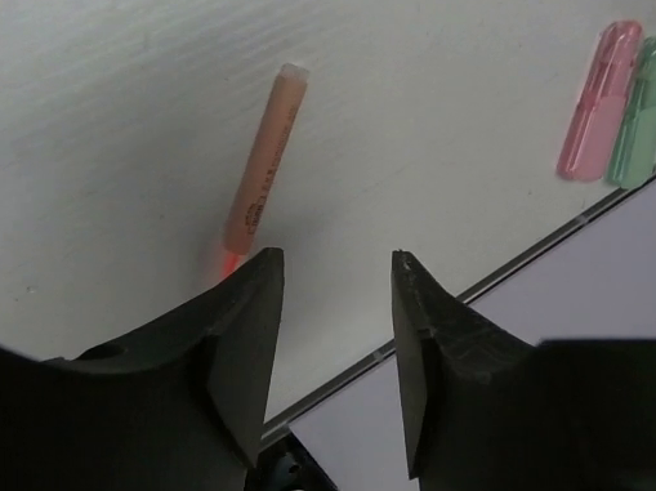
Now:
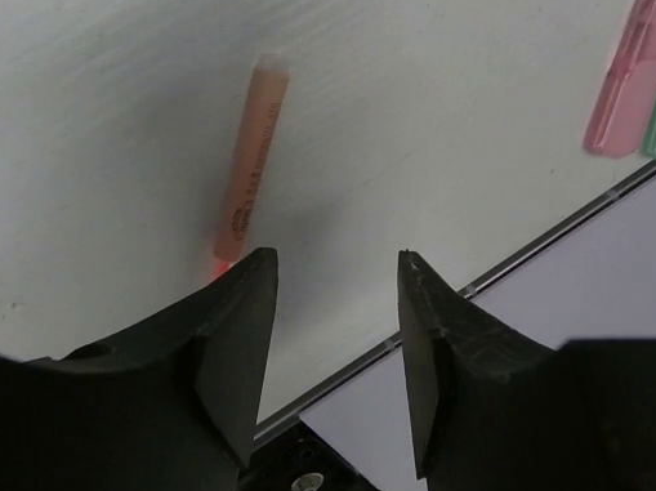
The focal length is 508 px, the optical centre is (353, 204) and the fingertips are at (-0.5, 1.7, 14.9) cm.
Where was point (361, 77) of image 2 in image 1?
[366, 93]
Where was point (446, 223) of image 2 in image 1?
[434, 236]
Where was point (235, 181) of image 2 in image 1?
[250, 178]
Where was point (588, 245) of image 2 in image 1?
[561, 267]
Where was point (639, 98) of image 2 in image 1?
[604, 130]
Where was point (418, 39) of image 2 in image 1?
[416, 63]
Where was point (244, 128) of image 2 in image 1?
[263, 128]
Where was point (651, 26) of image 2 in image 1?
[613, 66]
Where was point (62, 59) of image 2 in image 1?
[110, 54]
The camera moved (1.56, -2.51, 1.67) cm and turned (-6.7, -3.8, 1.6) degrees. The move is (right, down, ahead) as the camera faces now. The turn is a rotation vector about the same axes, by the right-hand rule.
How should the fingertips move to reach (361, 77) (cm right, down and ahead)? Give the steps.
Match in image 1: (366, 93)
Lens distortion: small
With the camera's turn undone = (366, 93) rotated by (6.7, 3.8, -1.6) degrees = (397, 27)
Parallax in y = 27 - 77 = -50 px
Pixels from centre = 27 - 204 = -177 px
Depth = (focal length · move down - pixels from centre · move ahead) / parallax = (508 · (-2.51) - (-177) · 1.67) / (-50) = (-1275.08 - (-295.59)) / (-50) = -979.49 / (-50) = 19.6 cm
Right of the camera = (x - centre x) · depth / focal length = (361 - 353) · 19.6 / 508 = 0.3 cm
Down from the camera = (y - centre y) · depth / focal length = (77 - 204) · 19.6 / 508 = -4.9 cm
Offset = (right, down, depth) - fingertips = (0.3, -4.9, 19.6) - (-0.5, 1.7, 14.9) = (0.8, -6.6, 4.7) cm
Between the fingers? no
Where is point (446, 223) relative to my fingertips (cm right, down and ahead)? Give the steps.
Match in image 1: (434, 236)
Lens distortion: small
With the camera's turn undone = (434, 236) rotated by (6.7, 3.8, -1.6) degrees = (469, 174)
Parallax in y = 174 - 223 = -49 px
Pixels from centre = 174 - 204 = -30 px
Depth = (focal length · move down - pixels from centre · move ahead) / parallax = (508 · (-2.51) - (-30) · 1.67) / (-49) = (-1275.08 - (-50.1)) / (-49) = -1224.98 / (-49) = 25.0 cm
Right of the camera = (x - centre x) · depth / focal length = (446 - 353) · 25.0 / 508 = 4.6 cm
Down from the camera = (y - centre y) · depth / focal length = (223 - 204) · 25.0 / 508 = 0.9 cm
Offset = (right, down, depth) - fingertips = (4.6, 0.9, 25.0) - (-0.5, 1.7, 14.9) = (5.1, -0.8, 10.1) cm
Between the fingers? no
